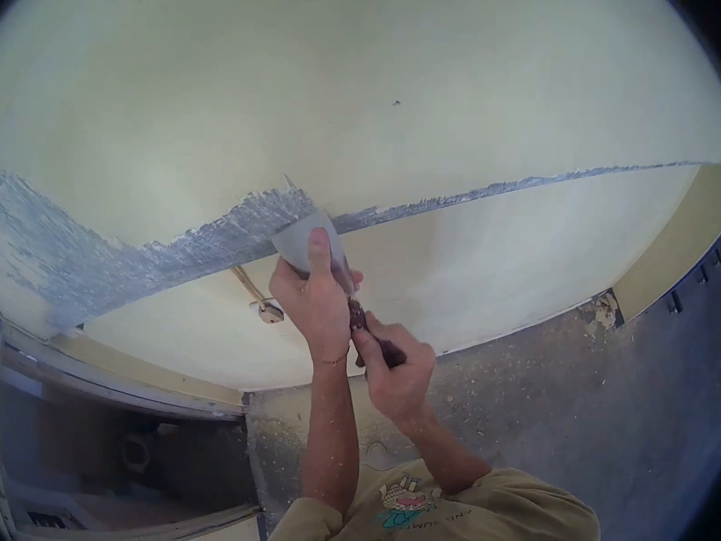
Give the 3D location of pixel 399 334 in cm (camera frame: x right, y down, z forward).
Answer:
(3.9, 6.3, 26.8)

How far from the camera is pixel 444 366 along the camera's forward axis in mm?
1310

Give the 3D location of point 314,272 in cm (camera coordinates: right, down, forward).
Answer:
(-4.1, 0.2, 24.9)

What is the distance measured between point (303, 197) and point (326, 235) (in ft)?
0.141

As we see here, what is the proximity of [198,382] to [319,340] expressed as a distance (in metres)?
1.191

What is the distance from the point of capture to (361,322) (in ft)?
0.916

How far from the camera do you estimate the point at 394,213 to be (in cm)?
28.6

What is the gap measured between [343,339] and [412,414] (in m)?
0.117

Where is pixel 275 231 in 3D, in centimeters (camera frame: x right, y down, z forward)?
(-8.6, -4.0, 27.2)

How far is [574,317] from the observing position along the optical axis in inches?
50.32

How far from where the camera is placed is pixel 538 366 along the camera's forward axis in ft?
4.010

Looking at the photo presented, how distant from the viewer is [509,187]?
27.7 cm

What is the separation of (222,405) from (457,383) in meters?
1.291

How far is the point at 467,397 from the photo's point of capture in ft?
4.024

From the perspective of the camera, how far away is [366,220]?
287mm

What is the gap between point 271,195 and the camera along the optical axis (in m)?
0.235
